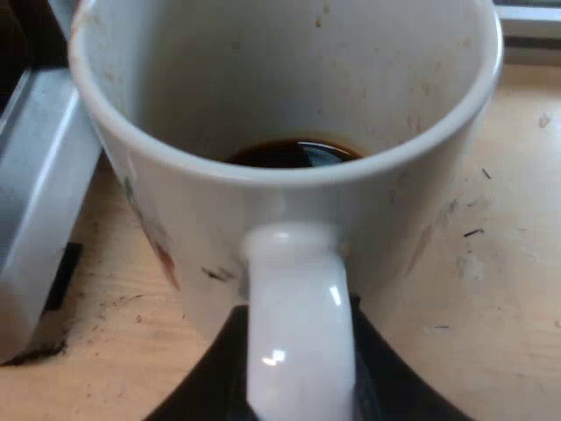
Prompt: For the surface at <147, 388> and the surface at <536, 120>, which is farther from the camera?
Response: surface at <536, 120>

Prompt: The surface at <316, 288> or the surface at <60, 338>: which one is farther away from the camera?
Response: surface at <60, 338>

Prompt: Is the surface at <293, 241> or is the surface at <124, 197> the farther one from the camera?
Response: surface at <124, 197>

